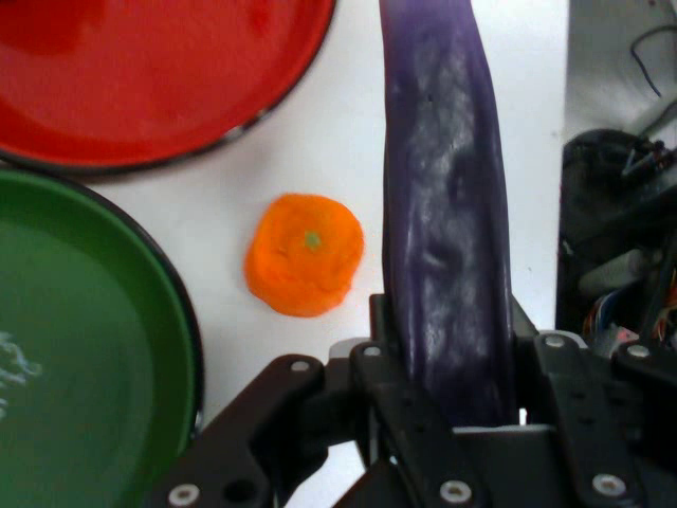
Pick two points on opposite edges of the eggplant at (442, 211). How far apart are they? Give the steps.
Actual span ~ 3.2 cm
Edges: (384, 214), (506, 209)
Span in the image = sqrt((506 - 384)**2 + (214 - 209)**2) = 122 px
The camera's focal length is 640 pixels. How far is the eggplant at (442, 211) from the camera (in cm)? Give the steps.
Depth = focal length * actual span / span in the image = 640 * 3.2 / 122 = 16.8 cm
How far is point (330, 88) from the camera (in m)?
0.377
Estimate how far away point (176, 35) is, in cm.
36.1
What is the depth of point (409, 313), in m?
0.161
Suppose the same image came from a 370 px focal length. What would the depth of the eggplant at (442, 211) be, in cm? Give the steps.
Depth = focal length * actual span / span in the image = 370 * 3.2 / 122 = 9.7 cm
